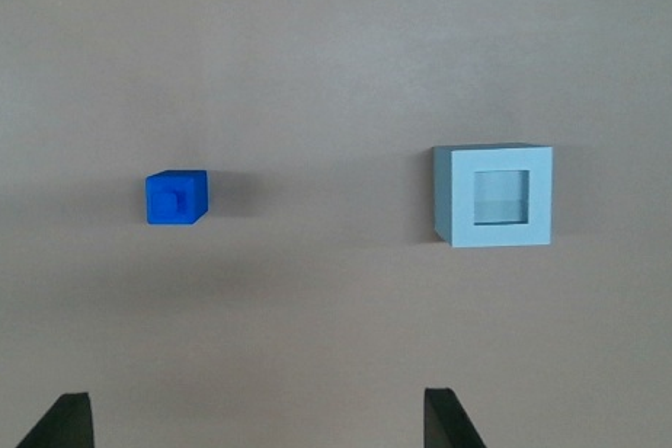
The TCP reaches the cube located at x=493, y=197 after a tool-frame translation of 7.5 in right, 0.1 in up and 14.6 in forward.
The block located at x=176, y=197 appears at a camera distance of 20.7 in.
From the hand's current position, the block located at x=176, y=197 is to the left.
